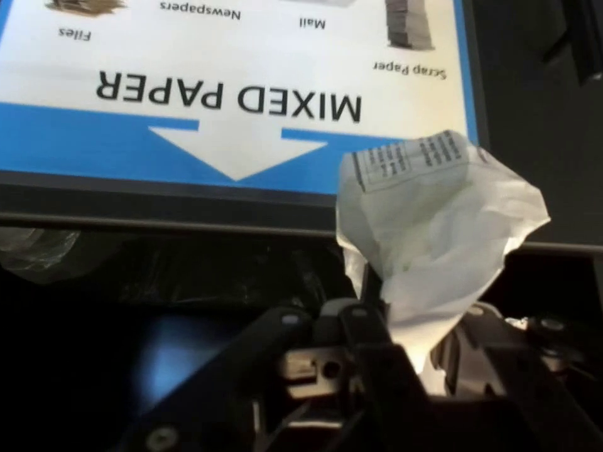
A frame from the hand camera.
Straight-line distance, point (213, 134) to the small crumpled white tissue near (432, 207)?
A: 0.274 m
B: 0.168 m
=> B: 0.168 m
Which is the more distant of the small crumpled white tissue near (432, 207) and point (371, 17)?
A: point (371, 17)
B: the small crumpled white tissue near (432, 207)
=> A: point (371, 17)
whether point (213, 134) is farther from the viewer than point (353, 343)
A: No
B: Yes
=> B: Yes
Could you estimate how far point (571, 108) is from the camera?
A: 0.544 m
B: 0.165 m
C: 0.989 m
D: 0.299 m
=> D: 0.299 m
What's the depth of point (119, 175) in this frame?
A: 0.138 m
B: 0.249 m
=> B: 0.249 m
